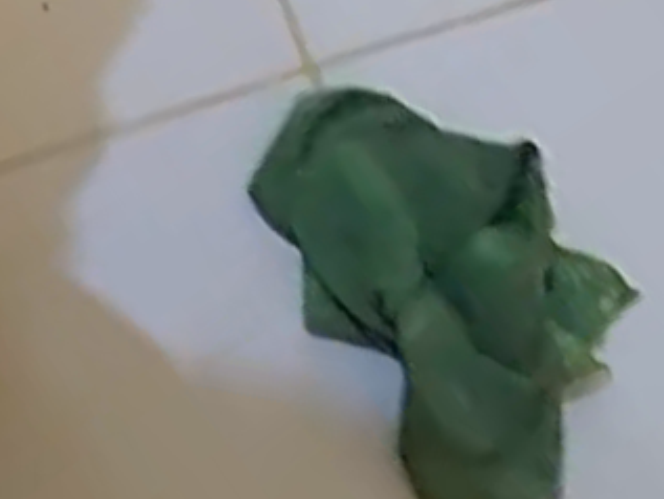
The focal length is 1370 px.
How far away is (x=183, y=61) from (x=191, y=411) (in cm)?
17.9

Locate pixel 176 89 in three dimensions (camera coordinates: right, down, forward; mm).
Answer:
(-71, -73, 620)

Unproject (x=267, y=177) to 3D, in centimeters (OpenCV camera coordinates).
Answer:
(-2.9, -3.2, 60.4)

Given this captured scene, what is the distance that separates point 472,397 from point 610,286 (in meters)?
0.08

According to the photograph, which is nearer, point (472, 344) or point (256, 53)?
point (472, 344)

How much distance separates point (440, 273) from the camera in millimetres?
571

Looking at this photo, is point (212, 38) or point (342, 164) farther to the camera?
point (212, 38)

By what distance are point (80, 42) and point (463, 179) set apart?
18.7cm

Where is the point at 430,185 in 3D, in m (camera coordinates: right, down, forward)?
(0.041, -0.027, 0.580)

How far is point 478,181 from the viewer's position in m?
0.58

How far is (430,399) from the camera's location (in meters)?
0.56

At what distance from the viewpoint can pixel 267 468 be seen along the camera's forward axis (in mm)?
687

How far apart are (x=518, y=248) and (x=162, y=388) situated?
21.5cm

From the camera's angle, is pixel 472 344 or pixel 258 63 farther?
pixel 258 63

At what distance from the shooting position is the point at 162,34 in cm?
63.0

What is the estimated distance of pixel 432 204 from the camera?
578mm

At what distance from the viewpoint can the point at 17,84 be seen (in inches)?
24.22

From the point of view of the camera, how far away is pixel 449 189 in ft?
1.90

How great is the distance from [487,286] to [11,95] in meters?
0.23

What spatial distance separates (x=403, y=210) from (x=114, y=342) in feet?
0.64

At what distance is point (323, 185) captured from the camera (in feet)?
1.91
